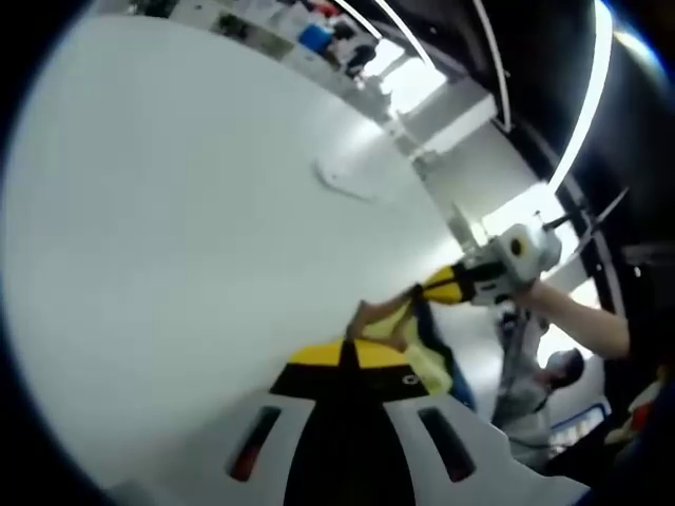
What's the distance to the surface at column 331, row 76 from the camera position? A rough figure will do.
Roughly 1.72 meters.
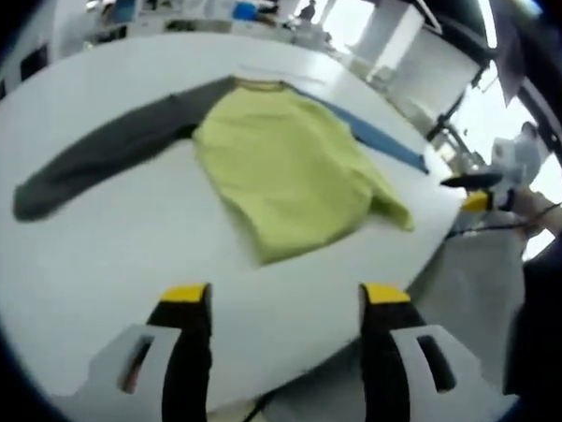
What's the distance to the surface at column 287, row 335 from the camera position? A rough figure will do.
Roughly 0.15 meters.
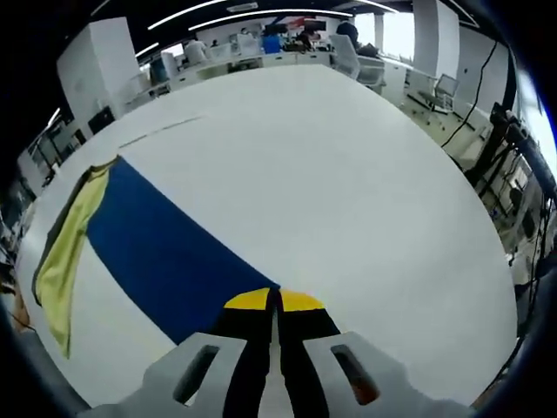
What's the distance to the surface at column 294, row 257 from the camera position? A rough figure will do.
Roughly 0.14 meters.
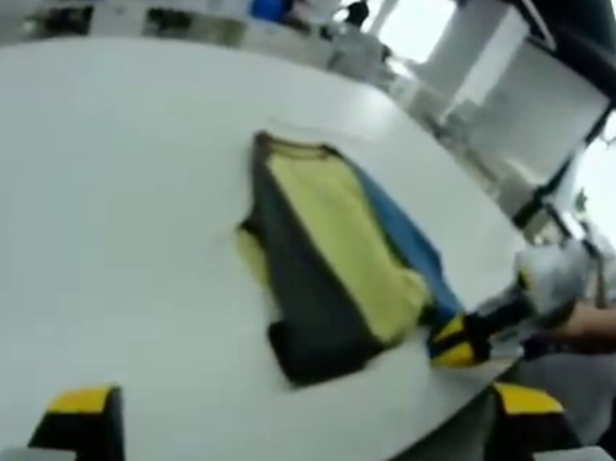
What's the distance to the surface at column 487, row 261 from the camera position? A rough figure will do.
Roughly 0.57 meters.
